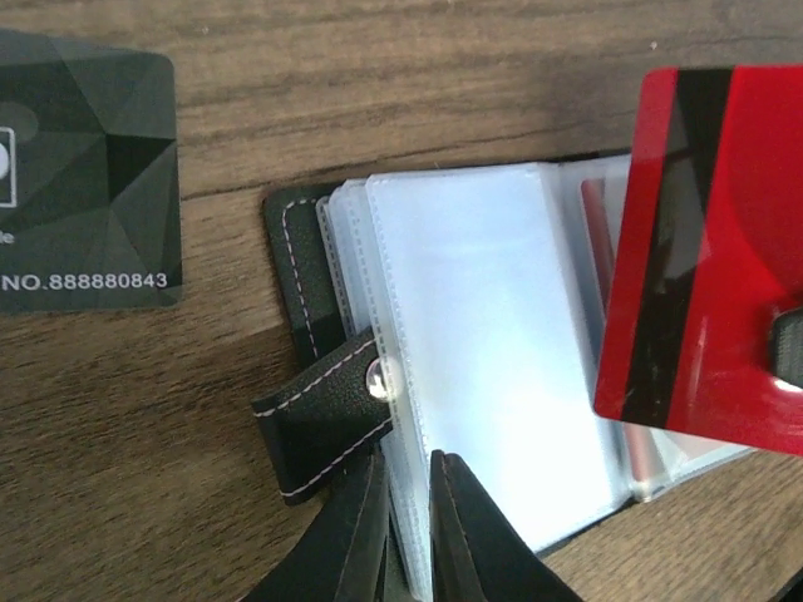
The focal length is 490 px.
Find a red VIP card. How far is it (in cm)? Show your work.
Pixel: (709, 257)
Opposite edges: (698, 70), (698, 434)
Apparent size = 434 - 70 = 364 px
Actual size: about 8.5 cm
Distance from the camera = focal length * actual size / apparent size = 490 * 8.5 / 364 = 11.4 cm
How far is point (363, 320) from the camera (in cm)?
10.5
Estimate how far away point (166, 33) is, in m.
0.104
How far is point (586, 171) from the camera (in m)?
0.136
